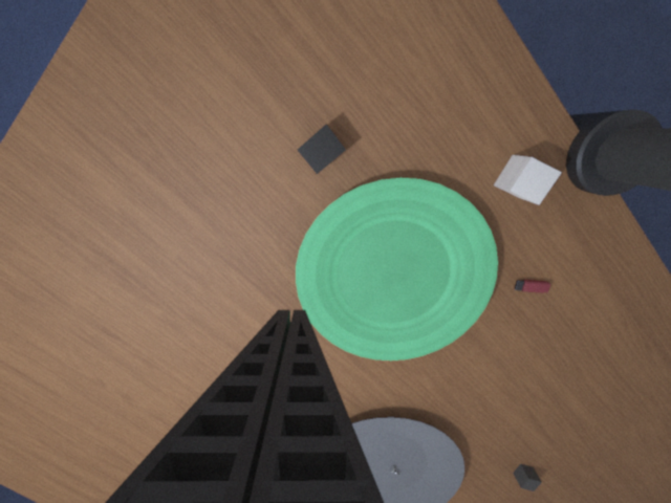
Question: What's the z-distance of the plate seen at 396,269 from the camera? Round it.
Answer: 0.40m

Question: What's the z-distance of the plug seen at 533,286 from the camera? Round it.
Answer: 0.40m

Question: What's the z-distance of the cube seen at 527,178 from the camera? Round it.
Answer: 0.32m

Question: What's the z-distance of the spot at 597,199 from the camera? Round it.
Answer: 0.37m

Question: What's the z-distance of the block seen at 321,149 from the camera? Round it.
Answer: 0.33m

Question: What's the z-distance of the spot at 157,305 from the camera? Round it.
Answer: 0.43m

